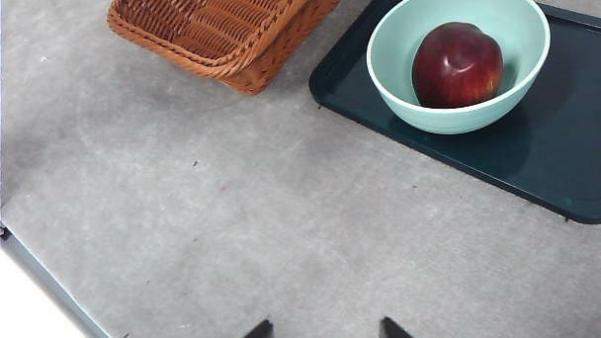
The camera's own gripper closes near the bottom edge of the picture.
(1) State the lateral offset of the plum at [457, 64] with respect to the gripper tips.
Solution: 8.9 cm to the right
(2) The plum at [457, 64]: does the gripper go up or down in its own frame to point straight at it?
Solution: up
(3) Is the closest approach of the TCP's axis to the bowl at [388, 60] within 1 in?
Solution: no
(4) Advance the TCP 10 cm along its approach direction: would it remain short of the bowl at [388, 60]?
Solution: yes
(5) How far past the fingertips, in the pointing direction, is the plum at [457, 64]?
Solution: 21.5 cm
